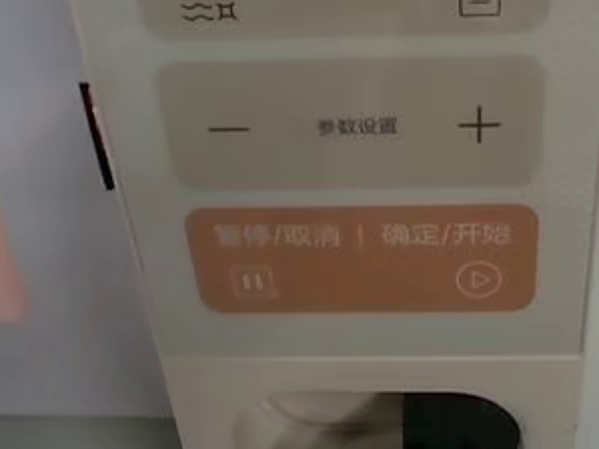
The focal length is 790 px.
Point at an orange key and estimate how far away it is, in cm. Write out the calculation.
Location: (363, 257)
Endpoints: (193, 263), (536, 257)
Span in pixels = √((536 − 193)² + (263 − 257)²) = 343 px
Actual span ≈ 5.9 cm
Distance from the camera = focal length × actual span ÷ span in pixels = 790 × 5.9 ÷ 343 = 13.6 cm
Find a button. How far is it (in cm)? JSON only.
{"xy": [285, 433], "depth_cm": 15.9}
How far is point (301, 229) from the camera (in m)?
0.133
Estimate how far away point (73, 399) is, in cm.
19.5
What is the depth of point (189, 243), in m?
0.135
